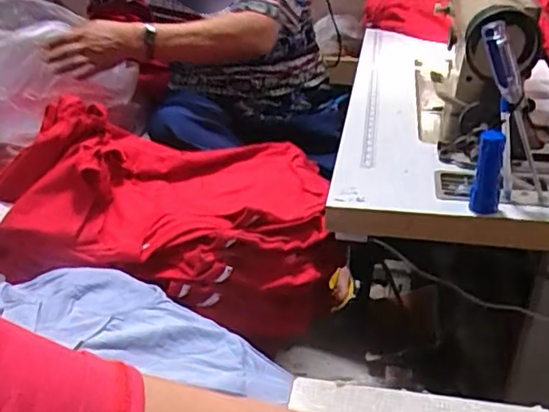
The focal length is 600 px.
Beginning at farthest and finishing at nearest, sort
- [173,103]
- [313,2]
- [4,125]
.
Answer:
[313,2] → [4,125] → [173,103]

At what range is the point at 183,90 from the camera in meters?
1.308

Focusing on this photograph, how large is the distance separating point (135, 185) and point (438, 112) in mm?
520

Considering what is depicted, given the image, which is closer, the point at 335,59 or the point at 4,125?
the point at 4,125

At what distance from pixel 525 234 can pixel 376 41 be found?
0.912 metres

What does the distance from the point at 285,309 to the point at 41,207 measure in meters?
0.375

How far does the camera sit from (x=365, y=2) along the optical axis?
1537mm

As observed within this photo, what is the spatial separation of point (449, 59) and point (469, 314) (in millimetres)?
632

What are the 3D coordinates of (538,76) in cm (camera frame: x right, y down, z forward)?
(48.3, -23.7, 108.6)

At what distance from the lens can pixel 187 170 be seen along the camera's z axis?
101.4 cm

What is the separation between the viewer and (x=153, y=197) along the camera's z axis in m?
0.963

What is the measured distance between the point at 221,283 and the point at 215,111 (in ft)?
1.797

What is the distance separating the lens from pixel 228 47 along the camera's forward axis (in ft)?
3.631

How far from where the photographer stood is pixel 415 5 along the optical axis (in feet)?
5.033

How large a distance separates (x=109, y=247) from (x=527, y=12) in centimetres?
64.4

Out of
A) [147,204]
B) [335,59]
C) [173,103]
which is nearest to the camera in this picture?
[147,204]

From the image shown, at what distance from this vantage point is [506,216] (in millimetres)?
722

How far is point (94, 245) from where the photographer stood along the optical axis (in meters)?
0.835

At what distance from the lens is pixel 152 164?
1.025 metres

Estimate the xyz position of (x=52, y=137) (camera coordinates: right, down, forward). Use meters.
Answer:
(-0.340, -0.105, 0.920)

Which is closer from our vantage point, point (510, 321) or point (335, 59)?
point (510, 321)

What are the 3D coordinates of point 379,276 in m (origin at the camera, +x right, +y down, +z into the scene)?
(0.322, 0.216, 1.827)
